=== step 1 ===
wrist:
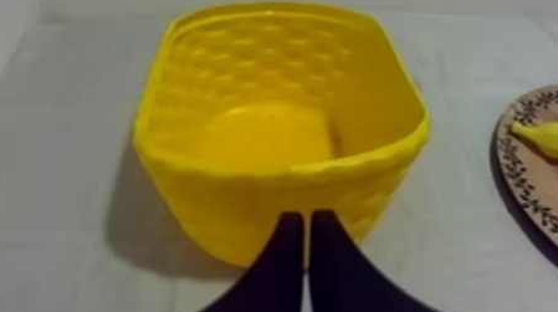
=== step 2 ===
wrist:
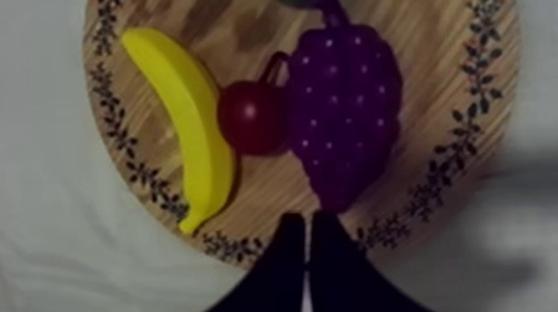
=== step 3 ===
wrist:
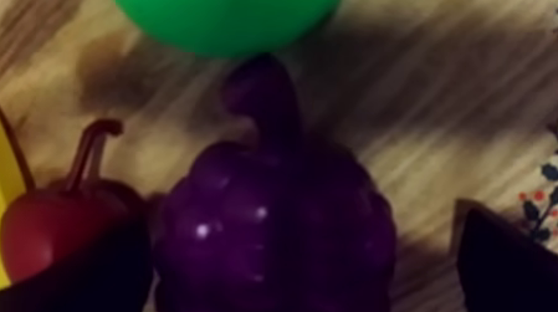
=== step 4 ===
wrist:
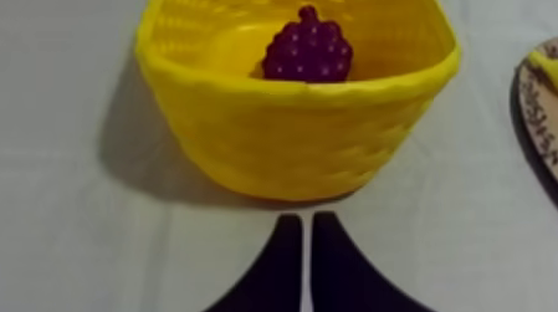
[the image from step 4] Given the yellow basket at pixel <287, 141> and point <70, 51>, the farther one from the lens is point <70, 51>.
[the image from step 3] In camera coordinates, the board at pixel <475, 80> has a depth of 138 mm.
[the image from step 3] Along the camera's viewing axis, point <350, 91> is 148 mm out.
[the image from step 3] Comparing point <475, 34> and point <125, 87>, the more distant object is point <125, 87>.
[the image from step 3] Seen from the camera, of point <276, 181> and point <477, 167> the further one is point <477, 167>.
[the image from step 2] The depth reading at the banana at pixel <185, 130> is 322 mm.
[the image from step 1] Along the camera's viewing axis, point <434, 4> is 690 mm out.
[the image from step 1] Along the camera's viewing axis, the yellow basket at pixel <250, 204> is 278 mm out.
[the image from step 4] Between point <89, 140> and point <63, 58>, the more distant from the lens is point <63, 58>.
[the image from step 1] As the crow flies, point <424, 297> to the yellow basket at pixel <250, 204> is 152 mm.
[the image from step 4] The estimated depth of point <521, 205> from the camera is 335 mm.
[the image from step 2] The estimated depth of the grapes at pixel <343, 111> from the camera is 265 mm.
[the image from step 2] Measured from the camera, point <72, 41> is 396 mm away.
